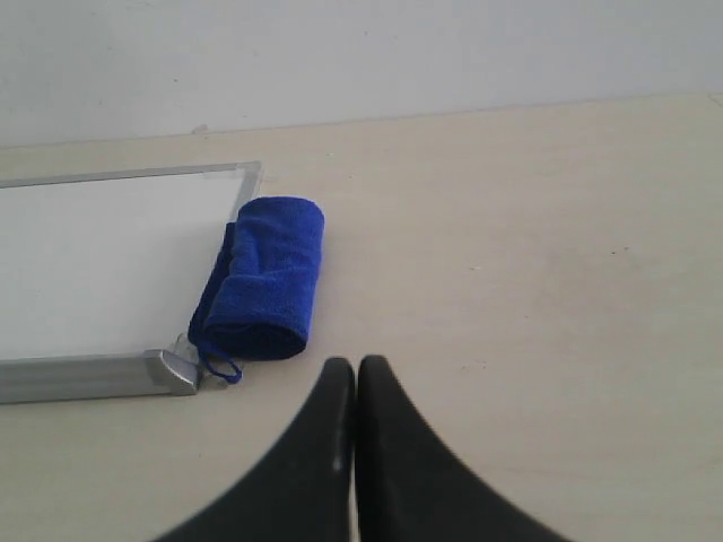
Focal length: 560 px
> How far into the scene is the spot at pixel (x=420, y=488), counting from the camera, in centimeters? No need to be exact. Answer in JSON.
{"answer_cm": 7}
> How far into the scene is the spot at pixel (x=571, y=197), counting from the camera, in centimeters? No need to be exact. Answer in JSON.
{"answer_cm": 50}
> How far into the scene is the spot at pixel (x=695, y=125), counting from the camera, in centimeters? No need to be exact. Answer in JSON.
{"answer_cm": 58}
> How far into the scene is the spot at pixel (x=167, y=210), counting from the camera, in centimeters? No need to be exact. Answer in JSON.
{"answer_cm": 54}
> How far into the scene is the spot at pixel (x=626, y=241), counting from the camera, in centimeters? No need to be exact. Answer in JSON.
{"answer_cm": 44}
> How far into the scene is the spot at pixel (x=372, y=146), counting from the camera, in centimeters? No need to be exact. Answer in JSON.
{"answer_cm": 62}
